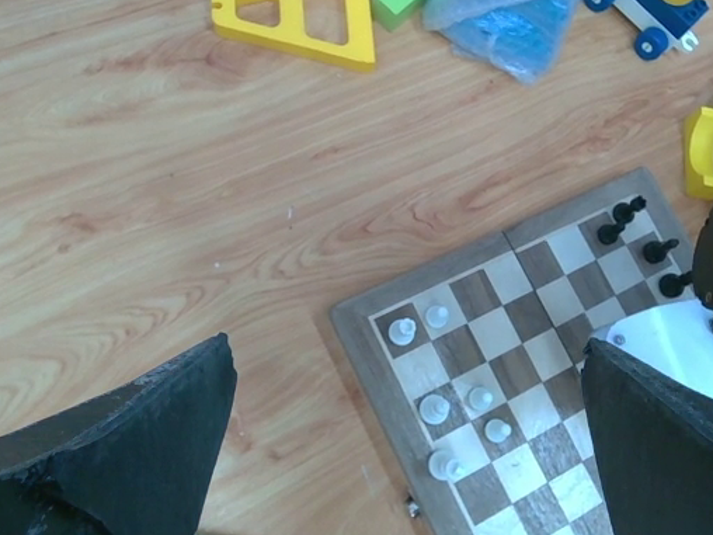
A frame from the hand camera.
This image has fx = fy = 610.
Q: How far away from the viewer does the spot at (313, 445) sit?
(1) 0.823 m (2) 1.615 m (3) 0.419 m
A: 3
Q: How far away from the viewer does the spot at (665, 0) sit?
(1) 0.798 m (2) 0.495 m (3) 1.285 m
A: 2
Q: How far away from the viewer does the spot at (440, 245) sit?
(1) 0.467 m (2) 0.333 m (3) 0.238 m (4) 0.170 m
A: 1
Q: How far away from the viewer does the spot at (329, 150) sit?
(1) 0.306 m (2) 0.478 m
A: 2
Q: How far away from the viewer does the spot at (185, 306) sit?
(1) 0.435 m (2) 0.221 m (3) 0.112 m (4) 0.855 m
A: 1
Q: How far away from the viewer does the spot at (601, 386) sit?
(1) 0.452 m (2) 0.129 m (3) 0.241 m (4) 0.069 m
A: 2
